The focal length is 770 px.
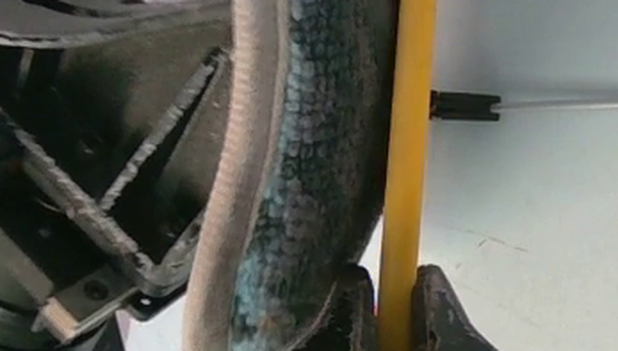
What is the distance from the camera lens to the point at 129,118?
0.194 metres

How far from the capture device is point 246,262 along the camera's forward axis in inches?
4.66

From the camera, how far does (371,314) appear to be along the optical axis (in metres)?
0.121

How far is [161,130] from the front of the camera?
0.608 ft

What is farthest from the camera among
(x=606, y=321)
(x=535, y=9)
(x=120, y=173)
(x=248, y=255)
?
(x=535, y=9)

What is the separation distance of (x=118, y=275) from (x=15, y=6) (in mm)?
75

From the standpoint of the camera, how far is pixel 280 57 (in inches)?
4.25

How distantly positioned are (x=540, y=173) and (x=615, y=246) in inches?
2.07

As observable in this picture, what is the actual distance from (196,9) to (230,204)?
0.250 feet

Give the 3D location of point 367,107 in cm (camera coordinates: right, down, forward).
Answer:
(1.0, -1.1, 12.4)

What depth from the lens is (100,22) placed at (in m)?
0.193

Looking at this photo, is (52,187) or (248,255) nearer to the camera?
(248,255)

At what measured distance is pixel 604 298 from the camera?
0.323m

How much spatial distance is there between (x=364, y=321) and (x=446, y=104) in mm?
295

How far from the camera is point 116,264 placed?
0.639 ft

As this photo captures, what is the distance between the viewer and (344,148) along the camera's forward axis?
0.398 ft

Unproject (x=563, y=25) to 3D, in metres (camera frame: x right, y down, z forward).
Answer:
(0.120, -0.070, 0.351)

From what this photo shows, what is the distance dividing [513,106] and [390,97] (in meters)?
0.255

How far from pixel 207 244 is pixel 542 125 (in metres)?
0.272

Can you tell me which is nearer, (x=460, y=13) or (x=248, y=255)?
(x=248, y=255)

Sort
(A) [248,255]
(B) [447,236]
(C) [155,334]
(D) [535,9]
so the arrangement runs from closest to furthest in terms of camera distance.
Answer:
(A) [248,255] < (D) [535,9] < (B) [447,236] < (C) [155,334]

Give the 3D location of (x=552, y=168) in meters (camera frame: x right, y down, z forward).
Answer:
(0.115, -0.003, 0.350)

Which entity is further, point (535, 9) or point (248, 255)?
point (535, 9)
